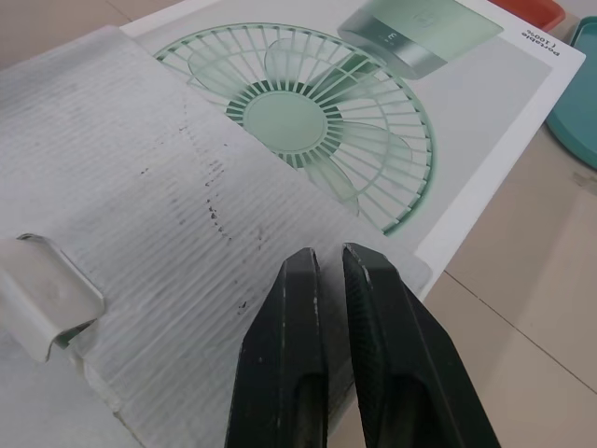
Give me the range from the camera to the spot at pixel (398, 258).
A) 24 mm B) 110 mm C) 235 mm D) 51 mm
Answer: B)
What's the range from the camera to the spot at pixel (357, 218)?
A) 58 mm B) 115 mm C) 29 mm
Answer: B)
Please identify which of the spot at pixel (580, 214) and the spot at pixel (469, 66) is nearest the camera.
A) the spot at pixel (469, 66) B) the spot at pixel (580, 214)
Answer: A)
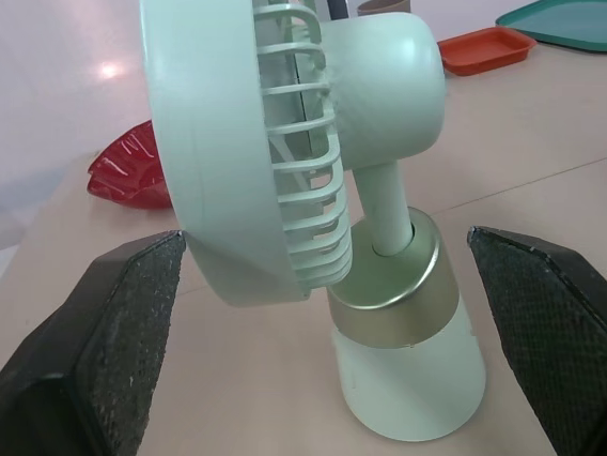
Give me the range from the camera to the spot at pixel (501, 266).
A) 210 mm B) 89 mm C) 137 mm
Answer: B)
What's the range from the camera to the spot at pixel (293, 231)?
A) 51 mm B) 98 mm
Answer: B)
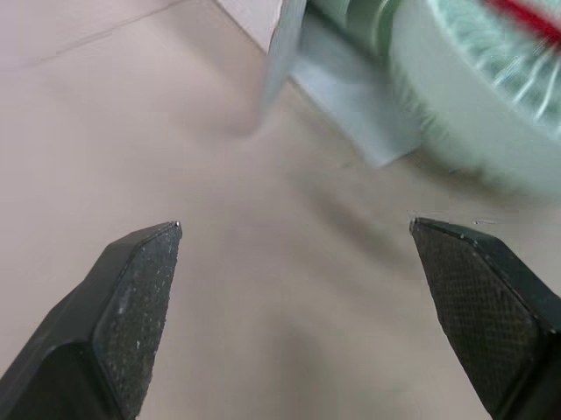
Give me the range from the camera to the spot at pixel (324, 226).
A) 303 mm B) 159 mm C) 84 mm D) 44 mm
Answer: B)
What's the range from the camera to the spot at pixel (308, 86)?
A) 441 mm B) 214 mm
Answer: B)
